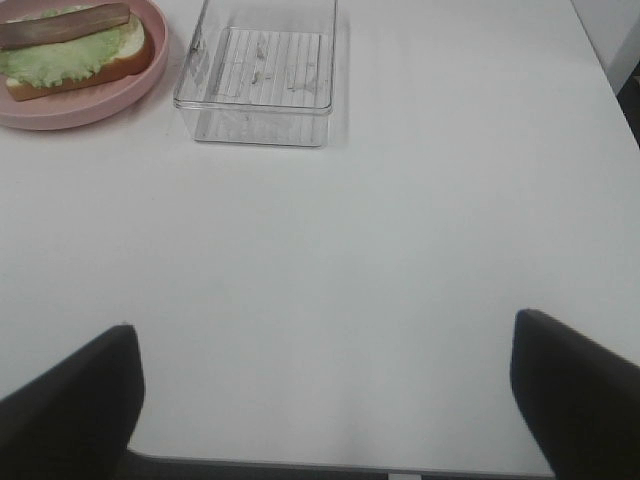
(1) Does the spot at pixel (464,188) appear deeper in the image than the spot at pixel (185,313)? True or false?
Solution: true
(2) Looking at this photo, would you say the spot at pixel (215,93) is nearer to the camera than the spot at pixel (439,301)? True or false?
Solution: false
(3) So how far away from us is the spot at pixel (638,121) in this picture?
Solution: 0.510m
